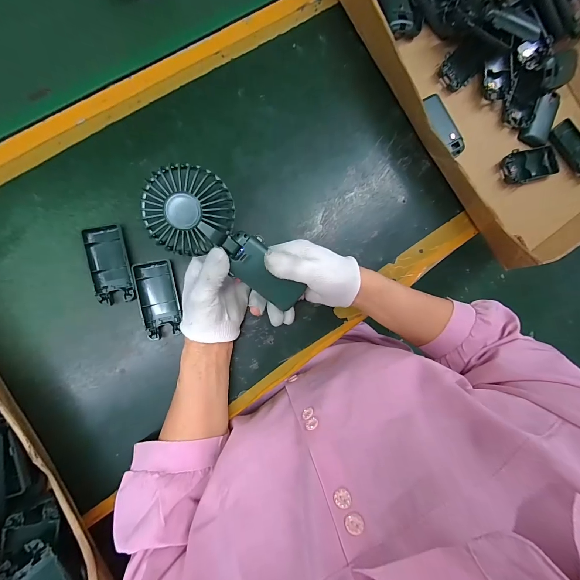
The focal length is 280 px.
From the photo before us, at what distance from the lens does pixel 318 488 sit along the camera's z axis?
0.208 meters

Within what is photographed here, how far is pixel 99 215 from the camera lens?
0.343m

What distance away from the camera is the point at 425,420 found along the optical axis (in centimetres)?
23.1

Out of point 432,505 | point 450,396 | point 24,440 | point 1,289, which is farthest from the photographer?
point 1,289

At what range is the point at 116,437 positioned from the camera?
0.341 m

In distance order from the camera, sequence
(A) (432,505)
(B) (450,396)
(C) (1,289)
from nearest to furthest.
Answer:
(A) (432,505)
(B) (450,396)
(C) (1,289)

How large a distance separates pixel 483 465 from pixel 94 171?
489 millimetres

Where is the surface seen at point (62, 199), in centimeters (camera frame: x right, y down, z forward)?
(-27.6, -11.0, 33.6)

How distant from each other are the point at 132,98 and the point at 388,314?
41.7 cm

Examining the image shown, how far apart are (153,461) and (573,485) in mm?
346

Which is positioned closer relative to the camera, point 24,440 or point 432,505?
point 432,505

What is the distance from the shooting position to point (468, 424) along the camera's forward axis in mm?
217

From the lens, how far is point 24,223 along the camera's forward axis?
12.99 inches

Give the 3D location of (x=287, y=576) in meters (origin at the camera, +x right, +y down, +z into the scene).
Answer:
(-0.002, 0.191, 0.184)

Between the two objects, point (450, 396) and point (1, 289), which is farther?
point (1, 289)

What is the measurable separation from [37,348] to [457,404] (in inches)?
17.75

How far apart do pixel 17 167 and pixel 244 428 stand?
15.87 inches

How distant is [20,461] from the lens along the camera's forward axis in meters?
0.289

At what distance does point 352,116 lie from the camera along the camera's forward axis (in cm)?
38.9

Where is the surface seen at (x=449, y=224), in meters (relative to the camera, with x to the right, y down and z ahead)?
(0.239, -0.098, 0.413)

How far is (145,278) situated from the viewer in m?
0.336

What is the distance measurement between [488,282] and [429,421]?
1190 mm

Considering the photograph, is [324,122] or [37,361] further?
[324,122]
